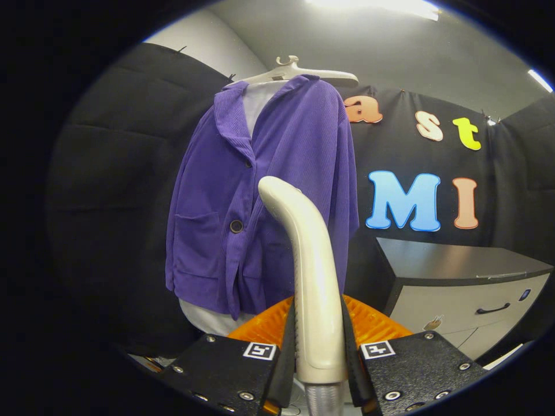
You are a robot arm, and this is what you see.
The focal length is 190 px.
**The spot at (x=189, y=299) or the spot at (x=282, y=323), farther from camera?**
The spot at (x=189, y=299).

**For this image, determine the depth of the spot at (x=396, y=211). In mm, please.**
Approximately 718 mm.

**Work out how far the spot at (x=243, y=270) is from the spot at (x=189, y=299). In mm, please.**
Approximately 193 mm.

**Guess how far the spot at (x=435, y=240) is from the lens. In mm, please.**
Approximately 620 mm.

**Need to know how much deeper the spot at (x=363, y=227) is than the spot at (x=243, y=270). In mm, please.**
Approximately 483 mm.

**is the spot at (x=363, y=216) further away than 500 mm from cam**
Yes.

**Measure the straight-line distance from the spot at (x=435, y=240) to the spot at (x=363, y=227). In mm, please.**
Approximately 358 mm.

